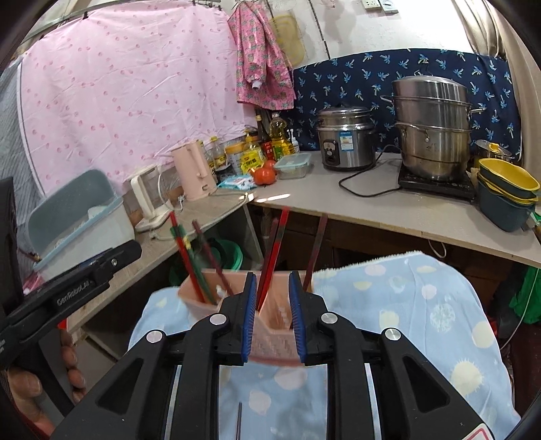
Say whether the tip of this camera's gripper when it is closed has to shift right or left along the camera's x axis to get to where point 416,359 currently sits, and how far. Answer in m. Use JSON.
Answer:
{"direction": "right", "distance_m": 0.048}

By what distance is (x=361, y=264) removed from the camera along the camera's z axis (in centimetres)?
42.2

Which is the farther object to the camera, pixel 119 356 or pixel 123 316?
pixel 123 316

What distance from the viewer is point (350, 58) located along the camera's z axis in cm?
69.6

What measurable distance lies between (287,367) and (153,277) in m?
0.792

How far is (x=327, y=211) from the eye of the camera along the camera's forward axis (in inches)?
23.11

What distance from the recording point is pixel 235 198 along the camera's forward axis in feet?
2.498

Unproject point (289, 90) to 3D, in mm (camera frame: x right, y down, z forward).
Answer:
(94, -759, 981)

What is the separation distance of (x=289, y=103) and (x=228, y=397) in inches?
48.99

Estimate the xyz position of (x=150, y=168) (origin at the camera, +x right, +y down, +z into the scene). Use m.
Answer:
(-0.463, -0.225, 0.681)

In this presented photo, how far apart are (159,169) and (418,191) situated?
1027 mm

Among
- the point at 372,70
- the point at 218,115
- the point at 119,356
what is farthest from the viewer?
the point at 218,115

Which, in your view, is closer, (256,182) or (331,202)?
(331,202)

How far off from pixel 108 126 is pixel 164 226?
0.496m

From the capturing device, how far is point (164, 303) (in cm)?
43.3

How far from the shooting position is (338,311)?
0.325 meters

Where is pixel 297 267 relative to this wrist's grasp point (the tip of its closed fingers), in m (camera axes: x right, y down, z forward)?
(0.127, 0.161, 0.912)

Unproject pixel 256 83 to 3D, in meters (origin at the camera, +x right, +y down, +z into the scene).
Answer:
(-0.081, -0.731, 0.878)

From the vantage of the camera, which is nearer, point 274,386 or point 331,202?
point 274,386

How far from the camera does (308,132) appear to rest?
1.160 meters

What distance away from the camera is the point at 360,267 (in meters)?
0.405

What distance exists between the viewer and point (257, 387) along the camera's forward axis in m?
0.252

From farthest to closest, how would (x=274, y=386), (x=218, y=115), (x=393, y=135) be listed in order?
(x=218, y=115)
(x=393, y=135)
(x=274, y=386)

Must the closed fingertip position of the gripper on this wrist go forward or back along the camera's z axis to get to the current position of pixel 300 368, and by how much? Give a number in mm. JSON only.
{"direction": "forward", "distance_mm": 137}

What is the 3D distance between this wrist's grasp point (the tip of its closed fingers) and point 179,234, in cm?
21.8

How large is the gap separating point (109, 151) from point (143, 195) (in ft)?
0.874
